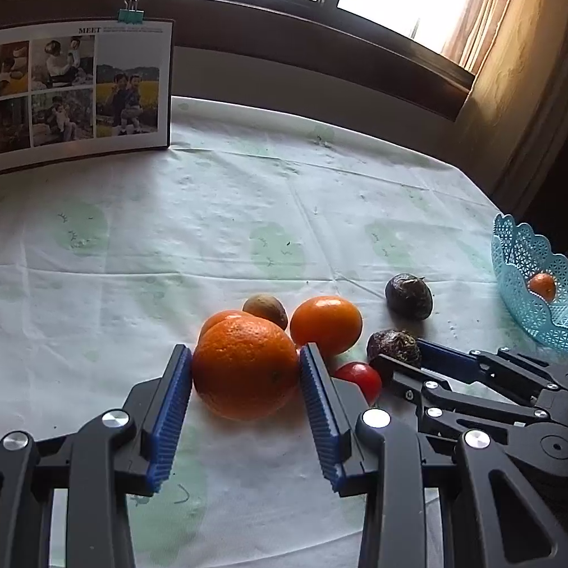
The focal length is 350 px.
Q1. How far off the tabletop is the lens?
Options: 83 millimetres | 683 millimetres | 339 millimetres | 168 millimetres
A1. 168 millimetres

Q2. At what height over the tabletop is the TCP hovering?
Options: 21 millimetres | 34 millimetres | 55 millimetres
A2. 55 millimetres

